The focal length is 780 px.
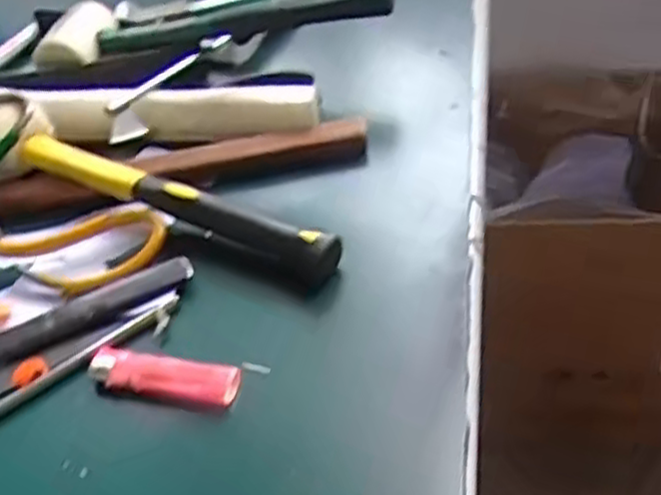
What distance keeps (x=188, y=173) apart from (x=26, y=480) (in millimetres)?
235

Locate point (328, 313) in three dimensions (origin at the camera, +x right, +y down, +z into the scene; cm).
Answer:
(-0.1, 3.7, 43.2)

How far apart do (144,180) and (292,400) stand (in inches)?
7.37

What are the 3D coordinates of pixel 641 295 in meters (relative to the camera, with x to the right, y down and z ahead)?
(0.408, 0.064, 1.024)

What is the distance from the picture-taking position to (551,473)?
1.160m

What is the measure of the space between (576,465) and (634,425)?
103 mm

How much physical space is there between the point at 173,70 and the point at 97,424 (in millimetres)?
321

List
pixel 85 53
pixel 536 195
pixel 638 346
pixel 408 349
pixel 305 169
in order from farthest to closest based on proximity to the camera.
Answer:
pixel 638 346 > pixel 536 195 > pixel 85 53 > pixel 305 169 > pixel 408 349

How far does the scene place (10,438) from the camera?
379mm

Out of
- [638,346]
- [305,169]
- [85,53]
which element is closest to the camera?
[305,169]

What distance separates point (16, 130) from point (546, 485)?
941 millimetres

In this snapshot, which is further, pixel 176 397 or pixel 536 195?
pixel 536 195

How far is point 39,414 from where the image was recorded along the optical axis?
0.387 metres

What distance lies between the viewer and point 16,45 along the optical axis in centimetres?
69.6

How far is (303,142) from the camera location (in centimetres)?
53.1

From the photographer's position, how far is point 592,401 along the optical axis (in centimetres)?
112.3

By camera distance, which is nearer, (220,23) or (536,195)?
(220,23)

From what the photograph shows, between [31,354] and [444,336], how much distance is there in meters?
0.220

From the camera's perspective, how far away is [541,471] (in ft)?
3.806

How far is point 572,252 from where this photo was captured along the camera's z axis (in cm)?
98.5

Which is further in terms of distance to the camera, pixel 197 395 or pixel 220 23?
pixel 220 23

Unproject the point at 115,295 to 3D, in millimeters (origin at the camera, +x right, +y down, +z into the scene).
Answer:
(-121, 27, 435)

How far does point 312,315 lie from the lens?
0.432 m
